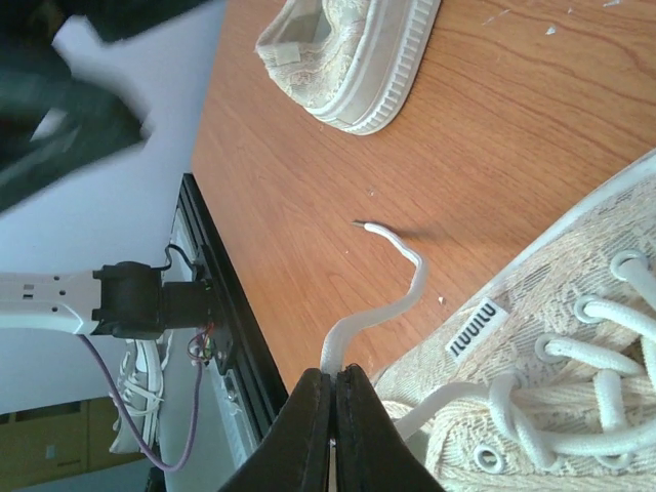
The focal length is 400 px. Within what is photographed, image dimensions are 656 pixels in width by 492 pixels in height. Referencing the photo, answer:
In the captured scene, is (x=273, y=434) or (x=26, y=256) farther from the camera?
(x=26, y=256)

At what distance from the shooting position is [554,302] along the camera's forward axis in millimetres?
122

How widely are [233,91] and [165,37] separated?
18.1cm

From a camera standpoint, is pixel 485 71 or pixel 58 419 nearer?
pixel 485 71

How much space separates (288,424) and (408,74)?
0.231 m

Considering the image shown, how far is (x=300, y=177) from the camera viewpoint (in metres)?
0.366

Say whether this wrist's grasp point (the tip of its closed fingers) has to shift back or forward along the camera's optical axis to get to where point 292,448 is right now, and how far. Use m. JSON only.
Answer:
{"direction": "back", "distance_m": 0.038}

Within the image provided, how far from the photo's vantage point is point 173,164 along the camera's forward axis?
73.2 cm

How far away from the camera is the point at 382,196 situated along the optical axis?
271mm

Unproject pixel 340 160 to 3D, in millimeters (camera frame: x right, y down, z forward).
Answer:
(9, -66, 314)

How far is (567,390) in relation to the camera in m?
0.109

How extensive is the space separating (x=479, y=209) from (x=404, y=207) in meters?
0.056

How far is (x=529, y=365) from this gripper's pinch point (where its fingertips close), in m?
0.065

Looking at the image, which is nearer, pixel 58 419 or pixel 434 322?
pixel 434 322

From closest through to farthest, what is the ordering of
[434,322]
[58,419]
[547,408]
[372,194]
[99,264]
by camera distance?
[547,408]
[434,322]
[372,194]
[99,264]
[58,419]

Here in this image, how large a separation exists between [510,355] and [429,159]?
141mm

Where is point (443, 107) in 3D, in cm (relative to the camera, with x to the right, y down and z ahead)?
(6.6, -7.9, 23.0)

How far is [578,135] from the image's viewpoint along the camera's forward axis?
0.168 m

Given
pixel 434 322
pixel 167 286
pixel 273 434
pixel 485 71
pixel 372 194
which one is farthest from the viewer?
pixel 167 286

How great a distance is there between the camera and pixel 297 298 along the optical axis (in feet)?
1.178

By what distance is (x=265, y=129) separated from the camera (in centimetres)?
43.5

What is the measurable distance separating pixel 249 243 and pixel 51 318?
21.4 centimetres

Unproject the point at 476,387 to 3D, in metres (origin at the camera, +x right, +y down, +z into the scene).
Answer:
(0.047, 0.045, 0.127)

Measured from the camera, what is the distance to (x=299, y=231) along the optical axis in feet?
1.192

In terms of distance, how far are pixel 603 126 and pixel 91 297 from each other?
0.468m

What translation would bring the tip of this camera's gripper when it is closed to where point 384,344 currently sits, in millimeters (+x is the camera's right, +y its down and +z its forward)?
(36, 31, 167)

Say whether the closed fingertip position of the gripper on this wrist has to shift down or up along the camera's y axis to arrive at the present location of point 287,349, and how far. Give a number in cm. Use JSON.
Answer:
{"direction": "down", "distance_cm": 6.2}
